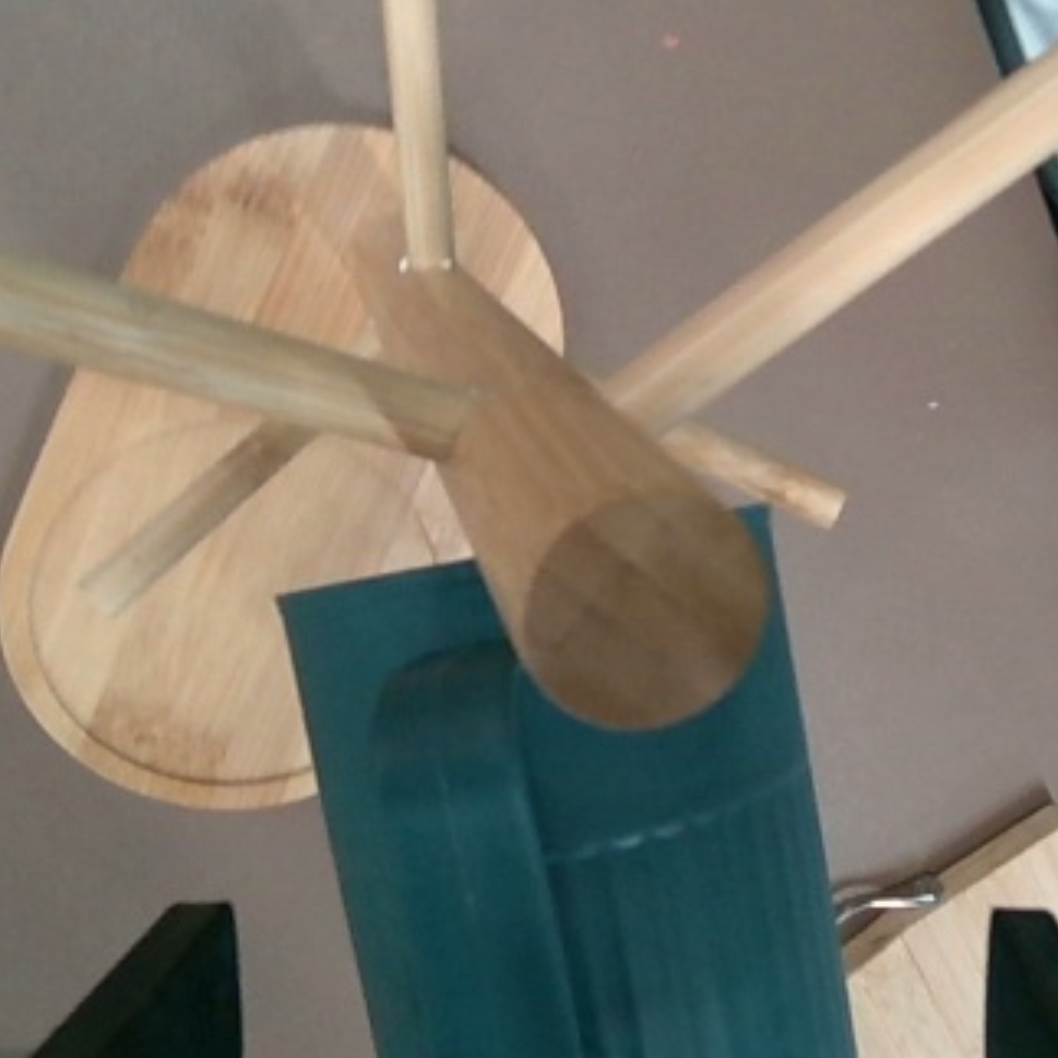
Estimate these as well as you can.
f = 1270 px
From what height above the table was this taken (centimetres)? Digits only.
39.3
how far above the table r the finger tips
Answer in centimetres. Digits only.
26.1
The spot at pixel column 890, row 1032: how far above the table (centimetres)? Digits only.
2.0
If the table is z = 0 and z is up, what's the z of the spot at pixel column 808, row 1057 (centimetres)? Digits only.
26.9
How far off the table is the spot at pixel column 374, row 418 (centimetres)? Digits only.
24.4
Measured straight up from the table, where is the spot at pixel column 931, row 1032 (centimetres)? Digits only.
2.0
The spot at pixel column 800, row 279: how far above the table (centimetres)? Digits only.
26.1
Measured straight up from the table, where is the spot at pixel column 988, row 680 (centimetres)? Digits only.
0.0
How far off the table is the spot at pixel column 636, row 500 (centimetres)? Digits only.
28.8
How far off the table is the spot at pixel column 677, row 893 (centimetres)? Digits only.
26.8
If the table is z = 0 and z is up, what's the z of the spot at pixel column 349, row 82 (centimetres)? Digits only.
0.0
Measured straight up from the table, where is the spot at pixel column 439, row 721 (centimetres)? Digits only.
25.5
